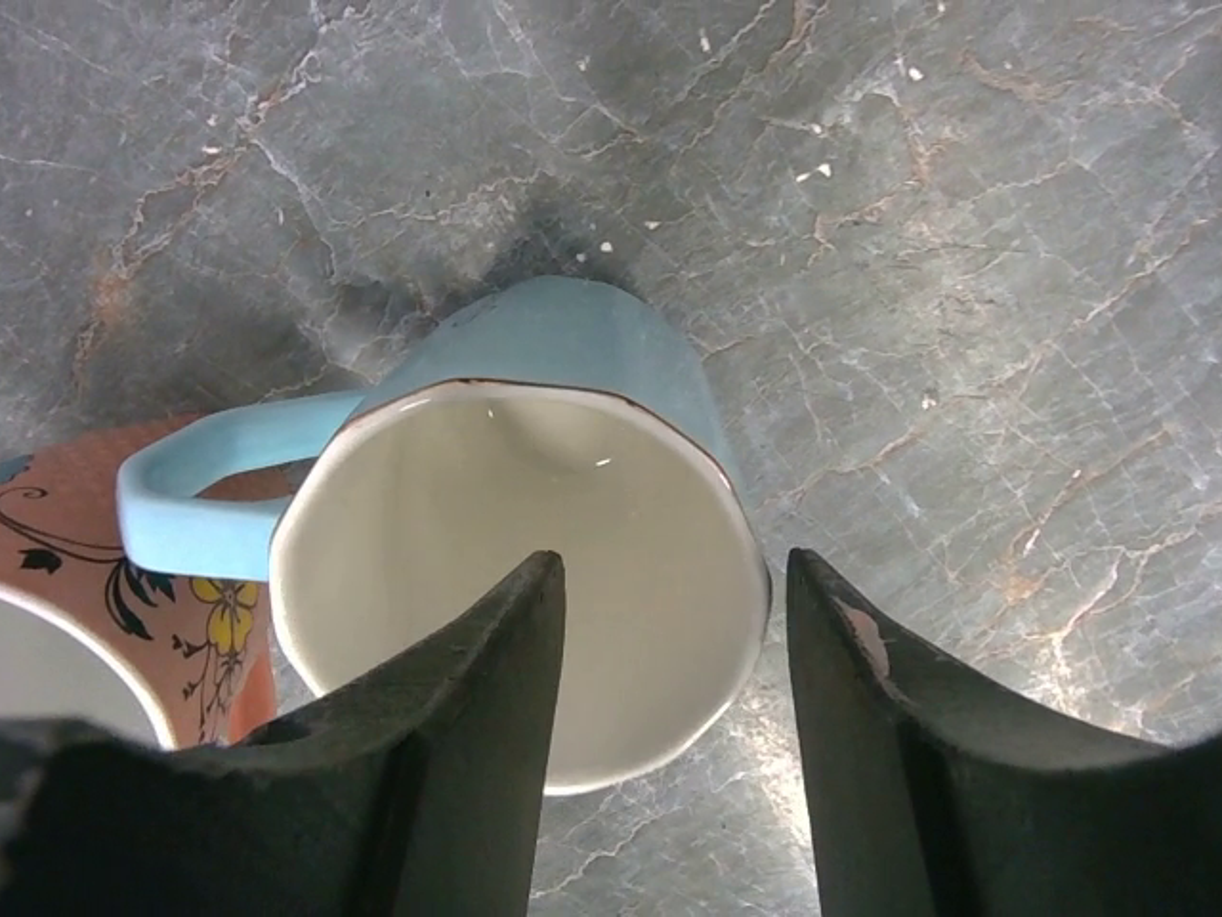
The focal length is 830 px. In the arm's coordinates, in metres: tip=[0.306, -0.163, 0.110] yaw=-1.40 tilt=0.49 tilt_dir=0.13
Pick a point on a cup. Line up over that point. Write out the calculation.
Cup: pixel (20, 625)
Going straight down, the gripper lands at: (668, 394)
Offset right in the picture ≈ -0.118 m
Offset up in the picture ≈ -0.009 m
Picture right, in the arm's axes = (cos(yaw), sin(yaw)) = (cos(-1.40), sin(-1.40)) = (0.170, -0.985)
Picture up, in the arm's axes = (-sin(yaw), cos(yaw)) = (0.985, 0.170)
Move = offset right * picture right + offset up * picture up = -0.118 * (0.170, -0.985) + (-0.009) * (0.985, 0.170) = (-0.029, 0.115) m
New position = tip + move = (0.306, -0.163) + (-0.029, 0.115) = (0.277, -0.048) m
Distance to move = sqrt((-0.029)^2 + 0.115^2) = 0.119 m
Lined up before moving (within 0.02 m)? 0.119 >= 0.02, so no
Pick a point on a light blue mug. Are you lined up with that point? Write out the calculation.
Light blue mug: pixel (531, 440)
Going straight down, the gripper lands at: (668, 394)
Offset right in the picture ≈ -0.039 m
Offset up in the picture ≈ -0.010 m
Picture right, in the arm's axes = (cos(yaw), sin(yaw)) = (cos(-1.40), sin(-1.40)) = (0.170, -0.985)
Picture up, in the arm's axes = (-sin(yaw), cos(yaw)) = (0.985, 0.170)
Move = offset right * picture right + offset up * picture up = -0.039 * (0.170, -0.985) + (-0.010) * (0.985, 0.170) = (-0.016, 0.037) m
New position = tip + move = (0.306, -0.163) + (-0.016, 0.037) = (0.290, -0.126) m
Distance to move = sqrt((-0.016)^2 + 0.037^2) = 0.040 m
Lined up (within 0.02 m)? 0.040 >= 0.02, so no
